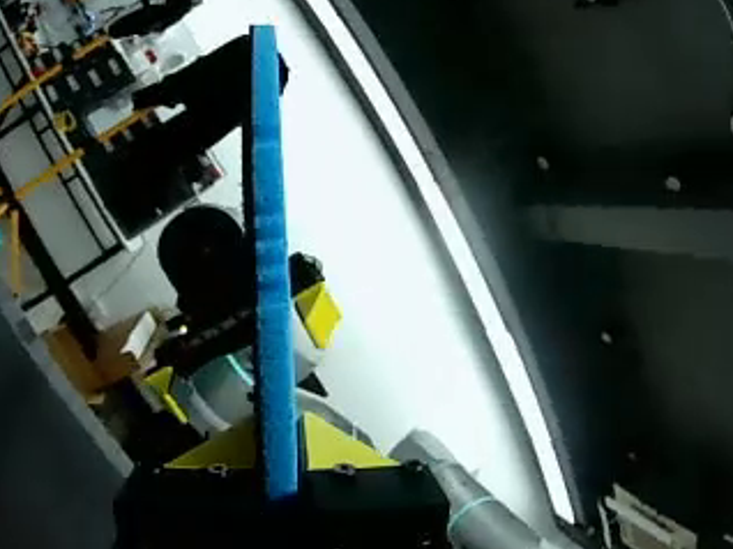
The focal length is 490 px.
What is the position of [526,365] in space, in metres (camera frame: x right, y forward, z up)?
(1.240, 3.563, -0.703)

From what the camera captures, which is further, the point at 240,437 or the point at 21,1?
the point at 21,1

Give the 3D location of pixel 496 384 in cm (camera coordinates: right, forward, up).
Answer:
(113.2, 401.8, -94.0)

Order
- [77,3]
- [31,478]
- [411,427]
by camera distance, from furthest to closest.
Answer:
[411,427], [77,3], [31,478]

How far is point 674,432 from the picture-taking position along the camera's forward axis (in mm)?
3243

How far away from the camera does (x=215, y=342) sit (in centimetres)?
33.7

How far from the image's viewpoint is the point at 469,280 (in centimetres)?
346.2

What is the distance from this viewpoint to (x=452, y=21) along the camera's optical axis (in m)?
3.026

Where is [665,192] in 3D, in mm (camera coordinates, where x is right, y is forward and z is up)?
(1540, 2121, 367)

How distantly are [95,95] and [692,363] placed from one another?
4.142 metres

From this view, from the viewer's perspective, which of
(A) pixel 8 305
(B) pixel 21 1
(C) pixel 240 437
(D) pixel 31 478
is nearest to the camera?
(C) pixel 240 437

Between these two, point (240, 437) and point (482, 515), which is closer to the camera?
point (240, 437)

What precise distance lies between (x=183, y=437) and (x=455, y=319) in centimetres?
229.7

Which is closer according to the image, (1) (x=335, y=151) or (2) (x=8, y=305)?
(2) (x=8, y=305)

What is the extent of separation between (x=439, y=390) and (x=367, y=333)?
0.822 m

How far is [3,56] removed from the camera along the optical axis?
7.954ft

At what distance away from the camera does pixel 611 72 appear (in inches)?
86.74

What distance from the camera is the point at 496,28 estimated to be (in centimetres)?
275.3

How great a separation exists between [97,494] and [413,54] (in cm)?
307.8

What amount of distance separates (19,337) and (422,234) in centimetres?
309.7

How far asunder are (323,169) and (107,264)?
5.317ft

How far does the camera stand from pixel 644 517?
2.734 meters

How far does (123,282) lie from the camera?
297.6 centimetres
